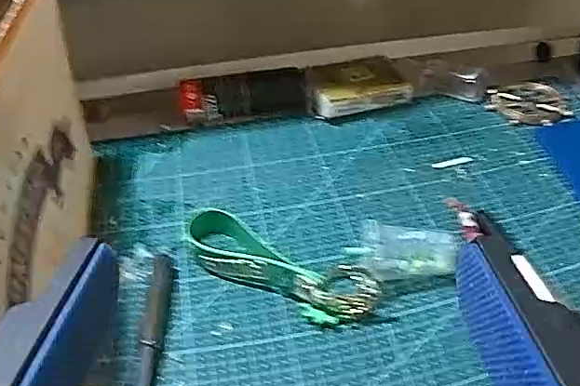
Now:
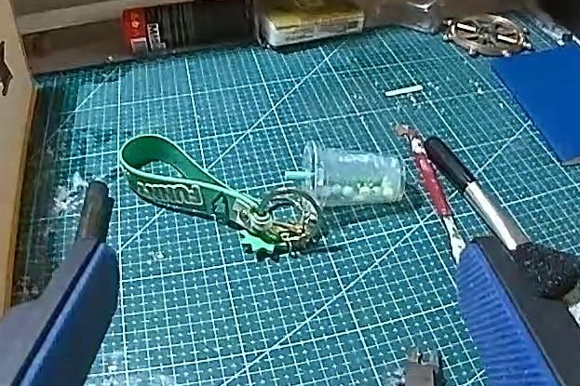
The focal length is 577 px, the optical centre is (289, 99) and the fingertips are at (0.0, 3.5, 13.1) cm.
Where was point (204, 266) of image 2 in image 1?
[269, 337]
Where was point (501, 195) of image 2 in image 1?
[545, 264]
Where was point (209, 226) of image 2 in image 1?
[273, 299]
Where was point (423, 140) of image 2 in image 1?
[471, 213]
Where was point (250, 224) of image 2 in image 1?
[312, 298]
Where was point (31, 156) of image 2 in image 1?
[94, 226]
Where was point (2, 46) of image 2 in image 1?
[67, 121]
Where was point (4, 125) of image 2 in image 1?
[71, 199]
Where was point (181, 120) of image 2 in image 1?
[240, 192]
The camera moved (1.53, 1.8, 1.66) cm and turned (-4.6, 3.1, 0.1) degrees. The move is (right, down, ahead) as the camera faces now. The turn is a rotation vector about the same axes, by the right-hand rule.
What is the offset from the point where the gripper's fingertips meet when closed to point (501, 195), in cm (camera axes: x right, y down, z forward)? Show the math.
In image 1: (545, 264)
Lens distortion: too large to triangulate
Depth ≈ 29.2 cm
Right of the camera ≈ 11.4 cm
Down from the camera ≈ 5.2 cm
Offset = (right, down, depth) - fingertips = (11.4, 5.2, 29.2) - (0.0, 3.5, 13.1) = (11.4, 1.7, 16.1) cm
If I closed now, would that point be between the fingertips? no
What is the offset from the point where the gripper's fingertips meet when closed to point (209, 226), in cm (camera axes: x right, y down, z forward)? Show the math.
In image 1: (273, 299)
Lens distortion: small
Corrected for the turn = (273, 299) rotated by (4.6, -3.1, -0.1) degrees = (243, 249)
Shift in x = 243 - 209 = 34 px
Pixels from centre = 243 - 289 = -46 px
Depth = (focal length * move right - pixels from centre * move ahead) / shift = (577 * 1.53 - (-46) * 1.66) / 34 = (882.81 - (-76.36)) / 34 = 959.17 / 34 = 28.2 cm
Right of the camera ≈ -4.0 cm
Down from the camera ≈ 6.4 cm
Offset = (right, down, depth) - fingertips = (-4.0, 6.4, 28.2) - (0.0, 3.5, 13.1) = (-4.0, 2.9, 15.1) cm
If I closed now, would that point be between the fingertips? no
